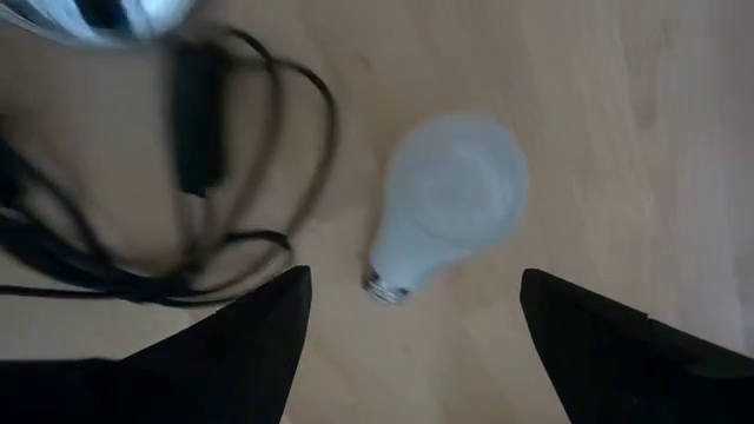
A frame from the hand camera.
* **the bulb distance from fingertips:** 9.6 cm.
